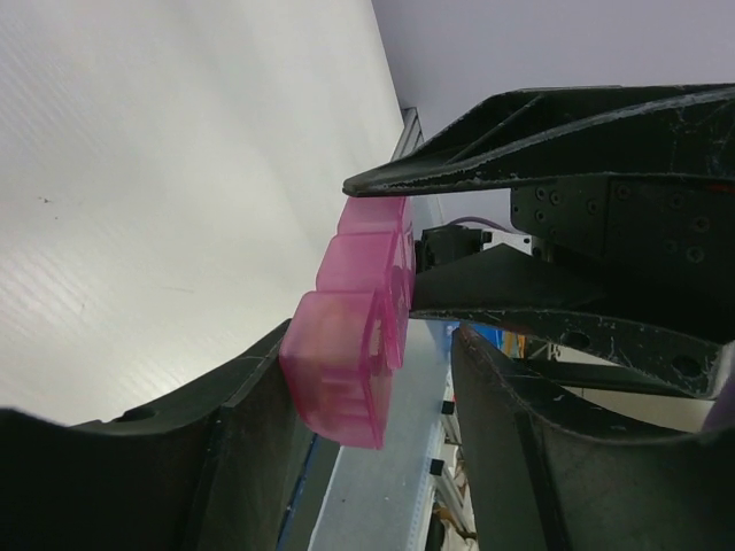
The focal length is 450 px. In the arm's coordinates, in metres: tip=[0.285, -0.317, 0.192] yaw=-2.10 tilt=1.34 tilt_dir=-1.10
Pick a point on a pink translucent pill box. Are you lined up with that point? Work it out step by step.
Pink translucent pill box: at (342, 344)
Spot straight below the gripper: (50, 327)
Error right in the image ≈ -0.035 m (as if seen from straight overhead; perspective puts the point's pixel right of the landing spot)
Error up in the image ≈ -0.001 m
Image right, in the arm's axes = (cos(yaw), sin(yaw)) = (cos(-2.10), sin(-2.10)) = (-0.505, -0.863)
Image up, in the arm's axes = (-sin(yaw), cos(yaw)) = (0.863, -0.505)
Move = error right * image right + error up * image up = -0.035 * (-0.505, -0.863) + (-0.001) * (0.863, -0.505) = (0.017, 0.031) m
Target = tip + move = (0.285, -0.317) + (0.017, 0.031) = (0.302, -0.286) m
Length of the move = sqrt(0.017^2 + 0.031^2) = 0.035 m
Lined up (within 0.02 m)? 0.035 >= 0.02, so no
